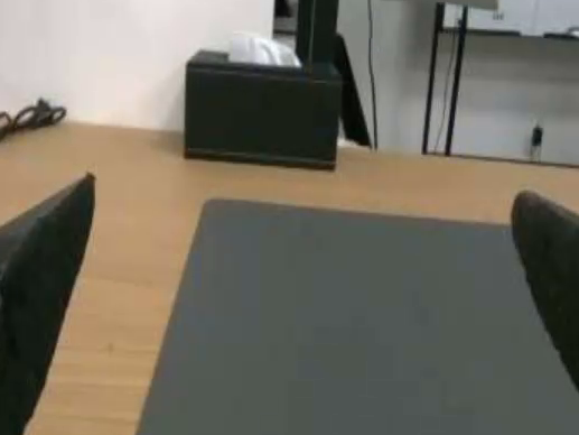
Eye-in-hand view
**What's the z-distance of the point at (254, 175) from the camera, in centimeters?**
I'd say 66.8 centimeters.

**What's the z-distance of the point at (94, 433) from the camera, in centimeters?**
I'd say 29.2 centimeters.

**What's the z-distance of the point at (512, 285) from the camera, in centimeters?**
I'd say 47.7 centimeters.

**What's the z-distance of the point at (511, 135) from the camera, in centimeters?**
I'd say 308.2 centimeters.

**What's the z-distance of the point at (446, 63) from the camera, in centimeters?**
I'd say 294.5 centimeters.

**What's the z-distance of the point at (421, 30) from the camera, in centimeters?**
I'd say 290.4 centimeters.

